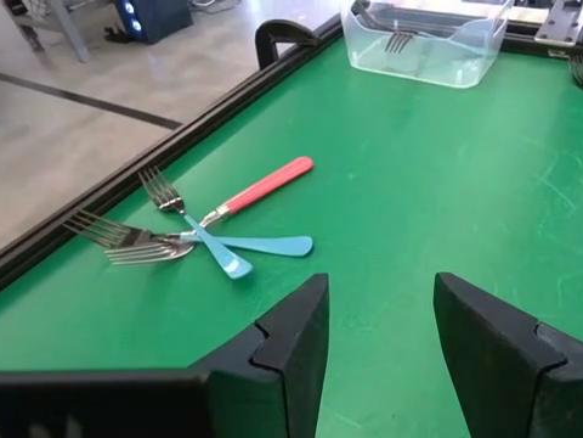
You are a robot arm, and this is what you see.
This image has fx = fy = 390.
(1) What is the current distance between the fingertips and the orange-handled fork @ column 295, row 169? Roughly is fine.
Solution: 29 cm.
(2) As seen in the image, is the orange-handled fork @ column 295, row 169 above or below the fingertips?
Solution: Above.
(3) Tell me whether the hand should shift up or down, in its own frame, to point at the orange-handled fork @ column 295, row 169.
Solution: Down.
